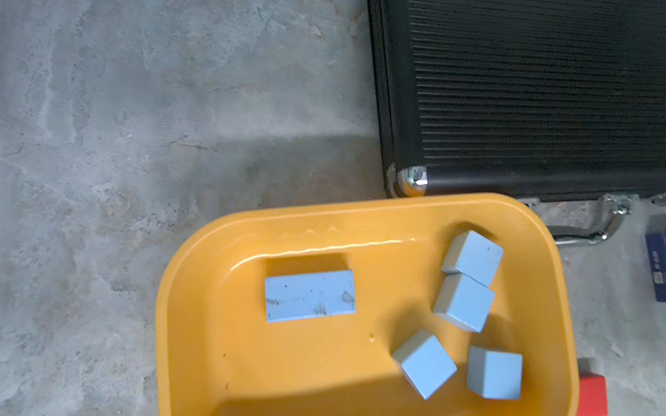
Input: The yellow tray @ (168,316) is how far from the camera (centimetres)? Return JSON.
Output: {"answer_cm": 21.0}
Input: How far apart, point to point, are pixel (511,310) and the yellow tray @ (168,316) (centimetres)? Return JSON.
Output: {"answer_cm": 23.5}
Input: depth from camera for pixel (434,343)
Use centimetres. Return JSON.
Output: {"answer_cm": 24.5}
